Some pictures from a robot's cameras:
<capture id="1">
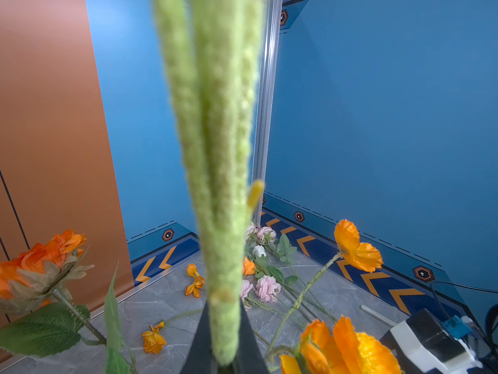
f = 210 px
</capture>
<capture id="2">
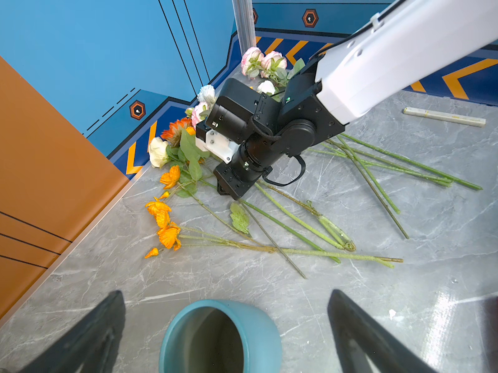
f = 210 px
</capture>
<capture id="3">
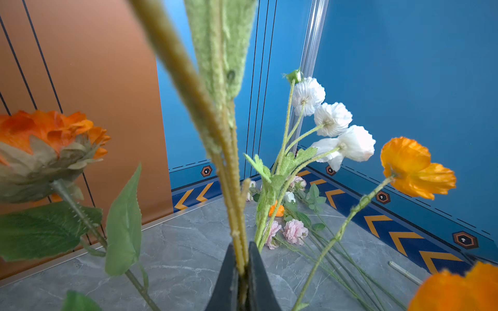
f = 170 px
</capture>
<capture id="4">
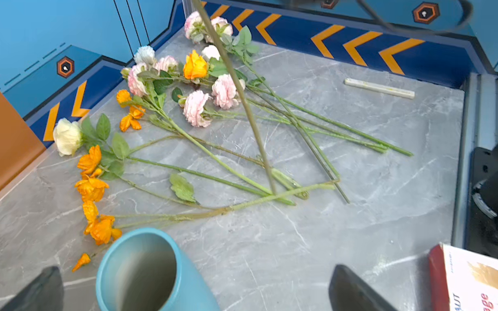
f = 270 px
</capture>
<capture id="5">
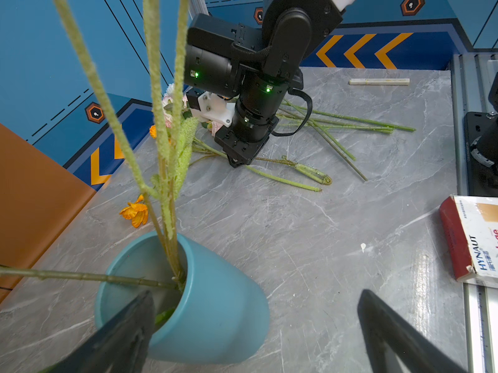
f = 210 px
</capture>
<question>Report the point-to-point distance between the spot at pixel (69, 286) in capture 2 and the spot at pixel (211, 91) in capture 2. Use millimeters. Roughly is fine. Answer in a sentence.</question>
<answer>That's roughly 562 millimeters.</answer>
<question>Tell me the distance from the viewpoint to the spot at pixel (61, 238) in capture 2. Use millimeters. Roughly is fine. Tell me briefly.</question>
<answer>471 millimeters or so.</answer>
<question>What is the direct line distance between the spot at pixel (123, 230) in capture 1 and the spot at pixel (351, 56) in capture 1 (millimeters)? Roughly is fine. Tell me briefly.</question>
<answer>Roughly 822 millimeters in a straight line.</answer>
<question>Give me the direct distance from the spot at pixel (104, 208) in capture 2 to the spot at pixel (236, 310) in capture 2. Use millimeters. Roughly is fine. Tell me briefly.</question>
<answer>roughly 491 millimeters</answer>
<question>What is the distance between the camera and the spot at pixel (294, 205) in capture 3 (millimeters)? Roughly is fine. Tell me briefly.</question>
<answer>About 664 millimeters from the camera.</answer>
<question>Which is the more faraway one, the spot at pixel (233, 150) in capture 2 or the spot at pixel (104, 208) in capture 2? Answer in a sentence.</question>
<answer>It would be the spot at pixel (104, 208) in capture 2.</answer>
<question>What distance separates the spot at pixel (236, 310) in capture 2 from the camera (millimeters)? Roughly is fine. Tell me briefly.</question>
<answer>Looks like 179 millimeters.</answer>
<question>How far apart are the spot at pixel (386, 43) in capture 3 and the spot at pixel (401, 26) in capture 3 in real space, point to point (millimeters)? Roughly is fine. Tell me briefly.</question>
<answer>44 millimeters</answer>
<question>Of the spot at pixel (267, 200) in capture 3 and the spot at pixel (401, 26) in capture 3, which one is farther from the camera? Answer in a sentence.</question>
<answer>The spot at pixel (401, 26) in capture 3 is further.</answer>
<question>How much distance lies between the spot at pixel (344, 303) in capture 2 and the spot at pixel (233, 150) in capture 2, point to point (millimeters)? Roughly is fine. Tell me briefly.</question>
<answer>About 305 millimeters apart.</answer>
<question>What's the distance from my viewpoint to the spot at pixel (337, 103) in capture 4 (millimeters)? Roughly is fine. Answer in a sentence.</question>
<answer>It's about 627 millimeters away.</answer>
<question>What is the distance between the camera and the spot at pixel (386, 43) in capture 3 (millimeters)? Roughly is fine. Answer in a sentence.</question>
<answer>I'd estimate 534 millimeters.</answer>
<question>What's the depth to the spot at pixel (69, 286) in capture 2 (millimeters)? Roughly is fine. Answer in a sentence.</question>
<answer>The camera is 415 millimeters from the spot at pixel (69, 286) in capture 2.</answer>
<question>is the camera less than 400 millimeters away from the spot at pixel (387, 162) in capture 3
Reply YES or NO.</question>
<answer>YES</answer>
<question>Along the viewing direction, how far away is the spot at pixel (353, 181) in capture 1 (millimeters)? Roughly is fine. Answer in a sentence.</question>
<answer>That's 736 millimeters.</answer>
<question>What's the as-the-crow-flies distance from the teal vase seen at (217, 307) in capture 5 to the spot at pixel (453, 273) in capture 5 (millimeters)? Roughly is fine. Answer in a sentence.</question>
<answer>My estimate is 325 millimeters.</answer>
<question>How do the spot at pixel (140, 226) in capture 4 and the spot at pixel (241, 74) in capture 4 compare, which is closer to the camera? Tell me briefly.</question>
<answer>Going with the spot at pixel (140, 226) in capture 4.</answer>
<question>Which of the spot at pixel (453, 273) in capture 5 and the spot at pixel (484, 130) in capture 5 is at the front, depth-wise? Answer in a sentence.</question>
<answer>The spot at pixel (453, 273) in capture 5 is closer to the camera.</answer>
